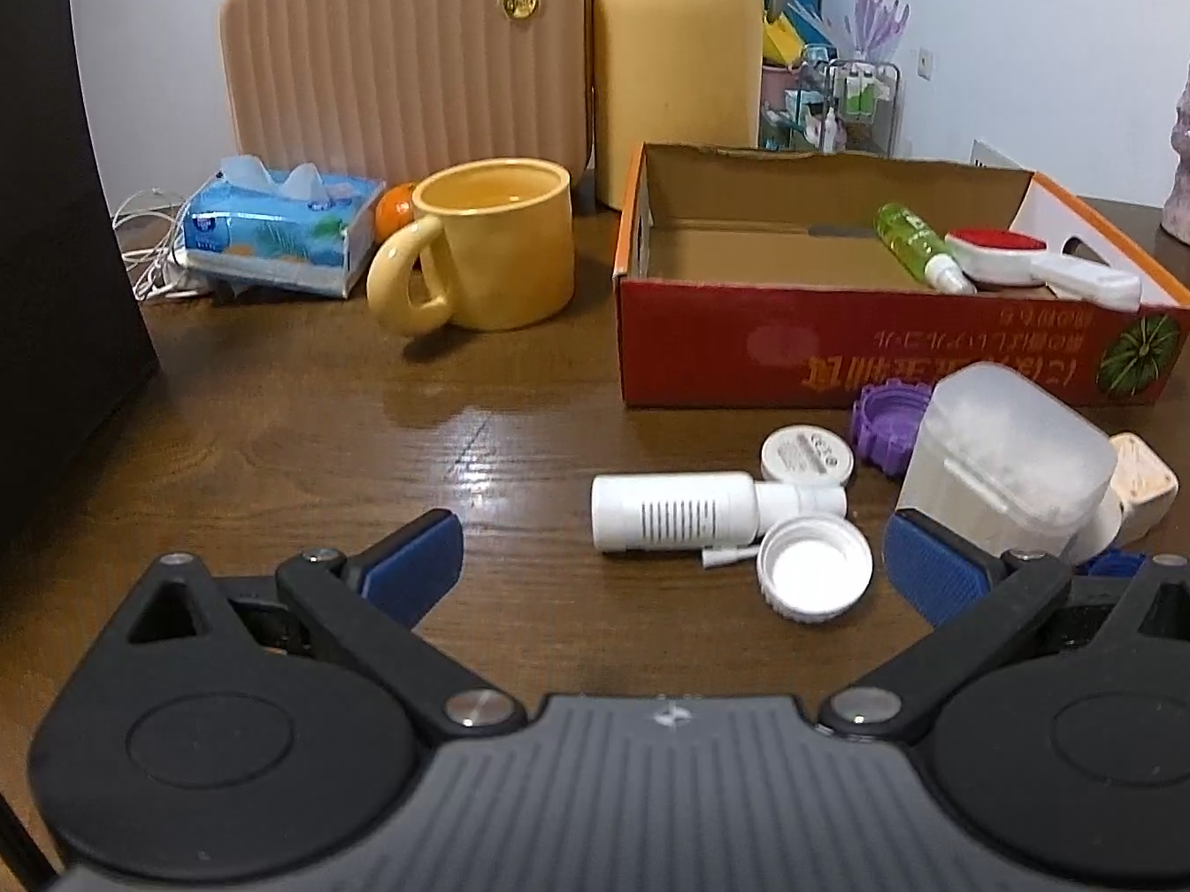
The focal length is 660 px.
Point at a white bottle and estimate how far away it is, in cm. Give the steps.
Location: (650, 511)
Edges: (592, 514), (846, 508)
Size in the image = √((846 − 592)² + (514 − 508)²) = 254 px
Physical size ≈ 9.5 cm
Distance from the camera = focal length × physical size ÷ size in the image = 660 × 9.5 ÷ 254 = 24.7 cm
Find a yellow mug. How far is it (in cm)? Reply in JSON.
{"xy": [493, 231], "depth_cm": 34.0}
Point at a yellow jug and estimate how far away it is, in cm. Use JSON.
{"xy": [679, 11], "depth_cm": 44.0}
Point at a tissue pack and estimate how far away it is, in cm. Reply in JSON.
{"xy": [262, 226], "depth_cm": 36.6}
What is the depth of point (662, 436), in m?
0.304
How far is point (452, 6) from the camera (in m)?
0.412
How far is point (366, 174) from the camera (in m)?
0.471
